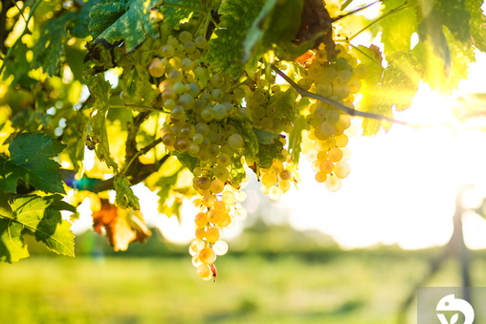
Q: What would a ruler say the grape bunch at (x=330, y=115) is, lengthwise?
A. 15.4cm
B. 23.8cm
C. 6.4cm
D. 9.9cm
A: A
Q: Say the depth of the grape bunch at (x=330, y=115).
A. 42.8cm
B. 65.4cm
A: B
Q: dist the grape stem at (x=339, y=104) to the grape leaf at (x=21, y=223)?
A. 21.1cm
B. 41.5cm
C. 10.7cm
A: B
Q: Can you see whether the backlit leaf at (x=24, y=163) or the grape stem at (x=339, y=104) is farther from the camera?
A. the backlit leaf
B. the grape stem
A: A
